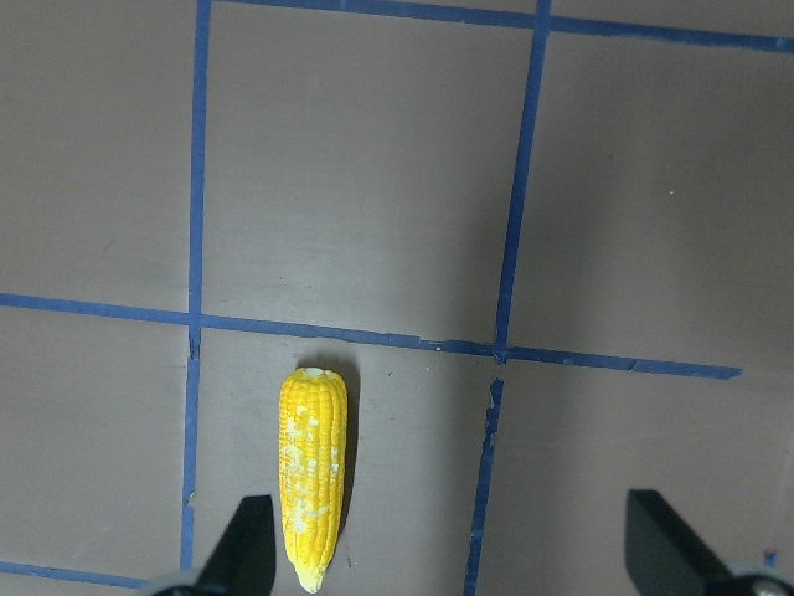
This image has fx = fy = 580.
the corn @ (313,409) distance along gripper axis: 0.242 metres.
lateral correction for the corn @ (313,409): Left.
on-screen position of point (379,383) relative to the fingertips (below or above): Above.
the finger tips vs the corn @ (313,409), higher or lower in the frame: Lower.
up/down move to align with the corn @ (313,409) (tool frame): 0.047 metres down.
